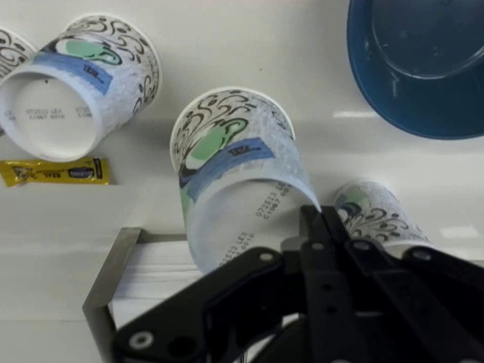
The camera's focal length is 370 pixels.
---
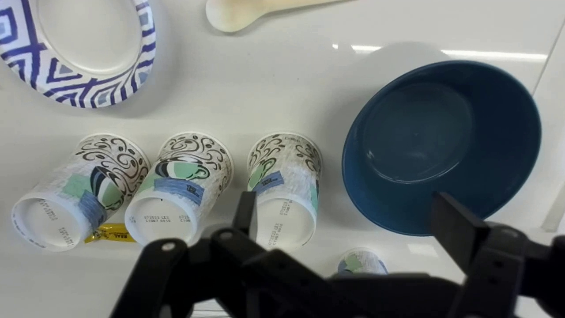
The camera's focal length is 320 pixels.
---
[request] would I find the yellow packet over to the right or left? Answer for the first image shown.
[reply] left
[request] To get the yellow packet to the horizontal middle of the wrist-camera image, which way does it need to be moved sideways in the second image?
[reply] right
